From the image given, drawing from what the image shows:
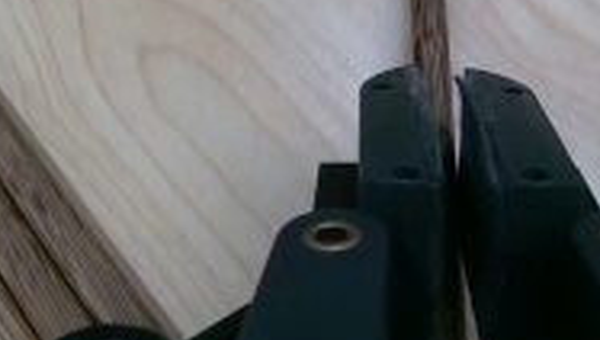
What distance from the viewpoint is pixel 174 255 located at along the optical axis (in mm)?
116

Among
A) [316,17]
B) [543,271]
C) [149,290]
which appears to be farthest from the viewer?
[316,17]

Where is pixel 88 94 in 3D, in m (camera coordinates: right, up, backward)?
(-0.037, 0.014, -0.129)

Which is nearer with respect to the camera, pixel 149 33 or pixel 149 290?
pixel 149 290

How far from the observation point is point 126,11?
137mm

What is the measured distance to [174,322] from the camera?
0.111 metres

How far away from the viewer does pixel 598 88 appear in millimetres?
124

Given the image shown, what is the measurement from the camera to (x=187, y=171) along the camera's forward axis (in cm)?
12.2

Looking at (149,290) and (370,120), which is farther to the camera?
(149,290)

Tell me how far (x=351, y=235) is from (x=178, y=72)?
2.66 inches

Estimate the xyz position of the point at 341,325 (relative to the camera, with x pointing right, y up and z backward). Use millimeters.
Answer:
(4, -13, -61)

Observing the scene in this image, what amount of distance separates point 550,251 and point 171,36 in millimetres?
85

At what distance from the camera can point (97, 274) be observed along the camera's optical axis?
0.114 meters

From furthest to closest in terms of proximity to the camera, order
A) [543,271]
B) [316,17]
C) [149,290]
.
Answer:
[316,17]
[149,290]
[543,271]

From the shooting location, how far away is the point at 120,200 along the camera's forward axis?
120mm

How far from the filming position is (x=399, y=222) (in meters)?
0.079

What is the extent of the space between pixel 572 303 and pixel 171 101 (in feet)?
0.264

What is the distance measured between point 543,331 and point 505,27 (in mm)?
71

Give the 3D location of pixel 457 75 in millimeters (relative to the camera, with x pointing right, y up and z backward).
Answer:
(27, 16, -118)

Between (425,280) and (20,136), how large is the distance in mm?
79

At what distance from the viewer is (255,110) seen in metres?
0.126

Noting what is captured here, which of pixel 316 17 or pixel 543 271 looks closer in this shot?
pixel 543 271

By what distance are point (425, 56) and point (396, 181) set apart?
5.5 cm
